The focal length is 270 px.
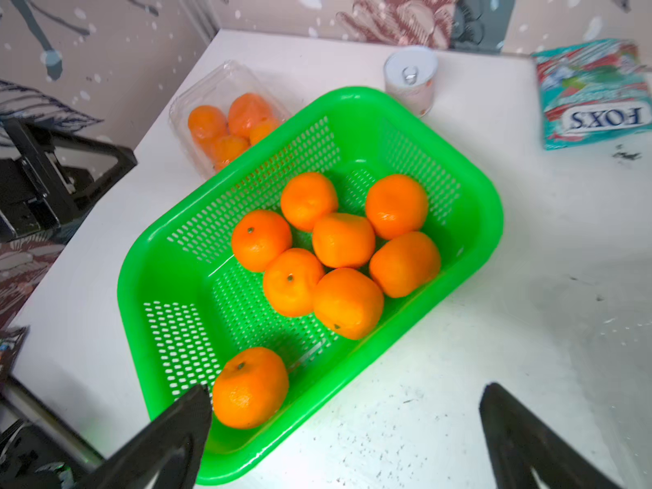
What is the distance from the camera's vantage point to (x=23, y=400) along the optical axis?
16.65 inches

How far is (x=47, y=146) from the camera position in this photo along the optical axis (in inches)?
8.02

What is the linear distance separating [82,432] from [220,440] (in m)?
0.26

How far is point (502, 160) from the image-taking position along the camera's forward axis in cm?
35.9

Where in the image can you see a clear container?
(219, 80)

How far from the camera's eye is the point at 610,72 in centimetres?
32.4

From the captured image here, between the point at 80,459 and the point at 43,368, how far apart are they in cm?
15.0

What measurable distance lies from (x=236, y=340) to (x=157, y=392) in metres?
0.11

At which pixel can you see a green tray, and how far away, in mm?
(125, 275), 330 mm

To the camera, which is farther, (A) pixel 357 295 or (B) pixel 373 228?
(B) pixel 373 228

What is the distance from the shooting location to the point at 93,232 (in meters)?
0.51

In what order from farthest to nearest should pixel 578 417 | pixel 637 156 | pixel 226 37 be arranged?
1. pixel 226 37
2. pixel 637 156
3. pixel 578 417

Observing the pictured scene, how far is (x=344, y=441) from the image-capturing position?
0.30 meters

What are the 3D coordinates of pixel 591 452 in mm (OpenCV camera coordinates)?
(247, 181, 239)

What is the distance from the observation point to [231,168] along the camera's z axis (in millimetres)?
349

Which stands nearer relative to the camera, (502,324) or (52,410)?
(502,324)

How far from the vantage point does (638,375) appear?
24.7cm

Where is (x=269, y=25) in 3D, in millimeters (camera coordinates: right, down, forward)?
(-122, -451, 610)

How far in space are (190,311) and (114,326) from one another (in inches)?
5.88
